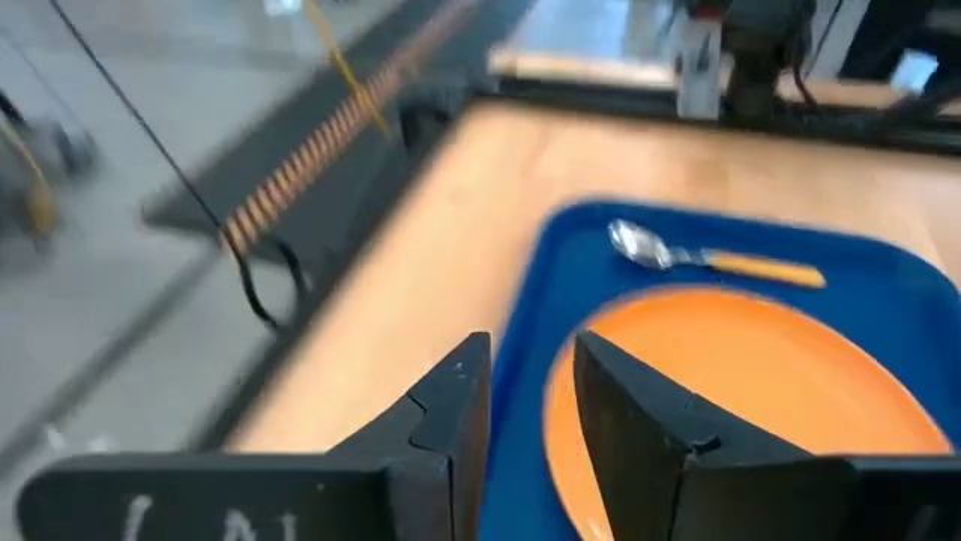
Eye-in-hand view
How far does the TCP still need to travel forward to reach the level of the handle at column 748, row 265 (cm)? 33.8
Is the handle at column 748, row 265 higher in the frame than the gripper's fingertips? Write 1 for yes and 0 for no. 1
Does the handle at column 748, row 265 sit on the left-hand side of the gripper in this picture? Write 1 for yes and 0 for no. 0
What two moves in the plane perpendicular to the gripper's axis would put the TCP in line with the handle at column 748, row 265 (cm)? right 23.8 / down 9.2
